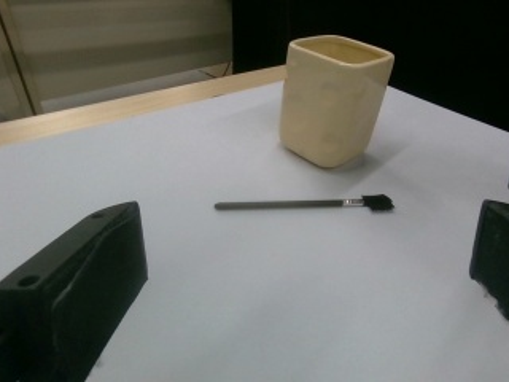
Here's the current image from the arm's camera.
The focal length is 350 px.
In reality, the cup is 0.097 meters wide.
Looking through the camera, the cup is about 0.287 meters away.
